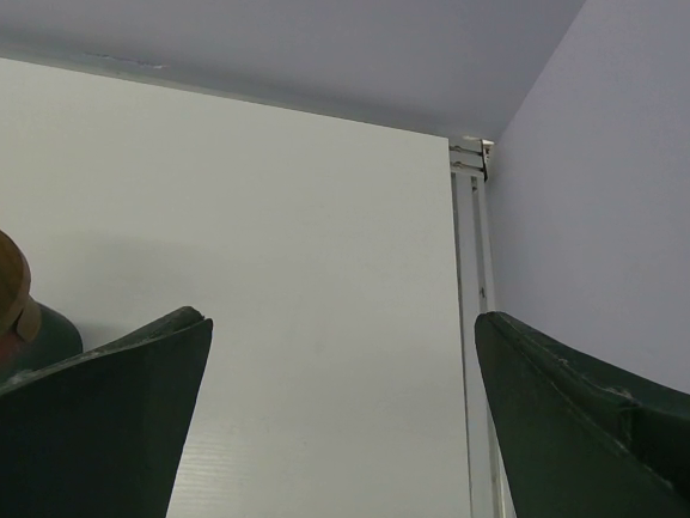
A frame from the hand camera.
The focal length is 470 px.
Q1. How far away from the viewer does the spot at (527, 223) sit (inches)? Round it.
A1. About 21in

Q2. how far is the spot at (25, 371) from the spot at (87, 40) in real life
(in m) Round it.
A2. About 0.44m

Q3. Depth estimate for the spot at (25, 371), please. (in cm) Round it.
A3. About 34cm

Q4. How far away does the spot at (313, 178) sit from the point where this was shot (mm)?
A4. About 557mm

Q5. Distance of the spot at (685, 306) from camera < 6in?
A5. No

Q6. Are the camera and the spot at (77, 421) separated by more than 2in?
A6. Yes

